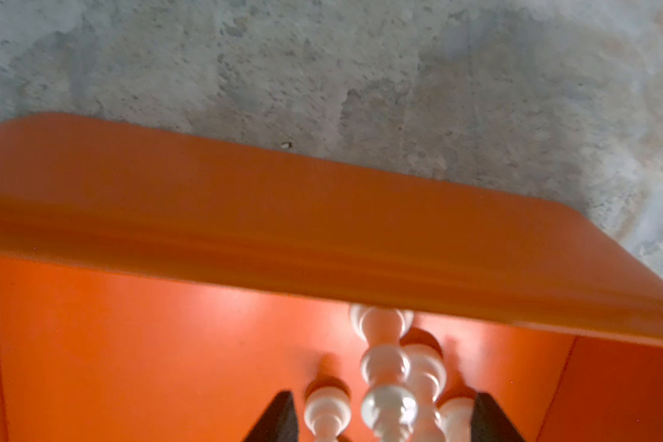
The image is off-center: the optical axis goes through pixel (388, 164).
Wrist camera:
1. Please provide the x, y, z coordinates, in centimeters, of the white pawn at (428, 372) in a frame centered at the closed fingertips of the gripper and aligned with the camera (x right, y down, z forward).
(1.5, 0.6, 3.4)
